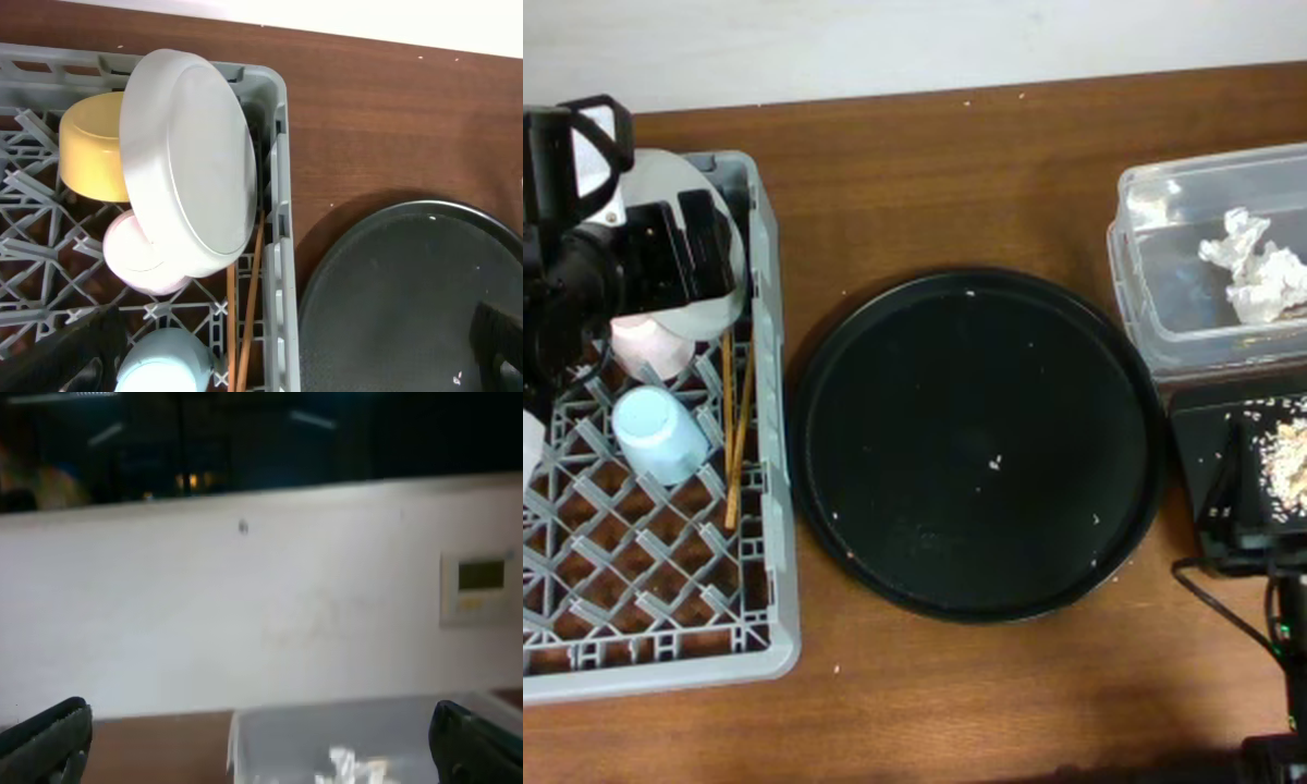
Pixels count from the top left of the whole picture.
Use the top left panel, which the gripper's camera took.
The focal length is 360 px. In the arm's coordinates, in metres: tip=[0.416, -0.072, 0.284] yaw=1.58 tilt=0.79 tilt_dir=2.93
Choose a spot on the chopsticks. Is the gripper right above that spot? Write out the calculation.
Chopsticks: pixel (248, 317)
Where the gripper would land: (238, 311)
Error right in the image ≈ 0.011 m
Error up in the image ≈ -0.005 m
Image right, in the arm's axes = (cos(yaw), sin(yaw)) = (cos(1.58), sin(1.58)) = (-0.009, 1.000)
Image up, in the arm's axes = (-sin(yaw), cos(yaw)) = (-1.000, -0.009)
Move = error right * image right + error up * image up = 0.011 * (-0.009, 1.000) + (-0.005) * (-1.000, -0.009) = (0.005, 0.011) m
New position = tip + move = (0.416, -0.072) + (0.005, 0.011) = (0.421, -0.061) m
Distance to move = sqrt(0.005^2 + 0.011^2) = 0.012 m
Lined up (within 0.02 m)? 0.012 < 0.02, so yes
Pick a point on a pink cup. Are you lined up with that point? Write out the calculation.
Pink cup: pixel (131, 261)
Where the gripper would land: (238, 311)
Error right in the image ≈ -0.085 m
Error up in the image ≈ 0.035 m
Image right, in the arm's axes = (cos(yaw), sin(yaw)) = (cos(1.58), sin(1.58)) = (-0.009, 1.000)
Image up, in the arm's axes = (-sin(yaw), cos(yaw)) = (-1.000, -0.009)
Move = error right * image right + error up * image up = -0.085 * (-0.009, 1.000) + 0.035 * (-1.000, -0.009) = (-0.034, -0.085) m
New position = tip + move = (0.416, -0.072) + (-0.034, -0.085) = (0.382, -0.157) m
Distance to move = sqrt((-0.034)^2 + (-0.085)^2) = 0.092 m
Lined up (within 0.02 m)? 0.092 >= 0.02, so no
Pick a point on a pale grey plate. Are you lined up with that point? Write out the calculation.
Pale grey plate: pixel (192, 163)
Where the gripper would land: (238, 311)
Error right in the image ≈ -0.044 m
Error up in the image ≈ 0.097 m
Image right, in the arm's axes = (cos(yaw), sin(yaw)) = (cos(1.58), sin(1.58)) = (-0.009, 1.000)
Image up, in the arm's axes = (-sin(yaw), cos(yaw)) = (-1.000, -0.009)
Move = error right * image right + error up * image up = -0.044 * (-0.009, 1.000) + 0.097 * (-1.000, -0.009) = (-0.097, -0.045) m
New position = tip + move = (0.416, -0.072) + (-0.097, -0.045) = (0.319, -0.117) m
Distance to move = sqrt((-0.097)^2 + (-0.045)^2) = 0.107 m
Lined up (within 0.02 m)? 0.107 >= 0.02, so no
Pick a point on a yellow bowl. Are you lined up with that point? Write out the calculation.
Yellow bowl: pixel (91, 147)
Where the gripper would land: (238, 311)
Error right in the image ≈ -0.125 m
Error up in the image ≈ 0.120 m
Image right, in the arm's axes = (cos(yaw), sin(yaw)) = (cos(1.58), sin(1.58)) = (-0.009, 1.000)
Image up, in the arm's axes = (-sin(yaw), cos(yaw)) = (-1.000, -0.009)
Move = error right * image right + error up * image up = -0.125 * (-0.009, 1.000) + 0.120 * (-1.000, -0.009) = (-0.119, -0.126) m
New position = tip + move = (0.416, -0.072) + (-0.119, -0.126) = (0.297, -0.198) m
Distance to move = sqrt((-0.119)^2 + (-0.126)^2) = 0.173 m
Lined up (within 0.02 m)? 0.173 >= 0.02, so no
